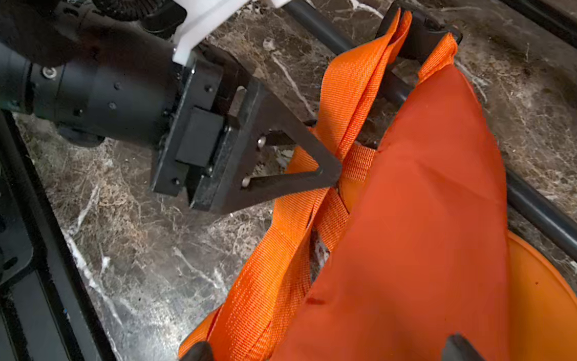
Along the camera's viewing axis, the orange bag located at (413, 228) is 0.198 m out.
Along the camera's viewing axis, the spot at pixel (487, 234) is 0.196 m out.
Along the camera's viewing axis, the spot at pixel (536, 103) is 0.280 m out.
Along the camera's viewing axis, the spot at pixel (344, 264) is 0.200 m out.
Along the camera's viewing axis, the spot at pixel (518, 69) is 0.295 m out.
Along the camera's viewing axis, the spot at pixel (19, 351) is 0.277 m out.
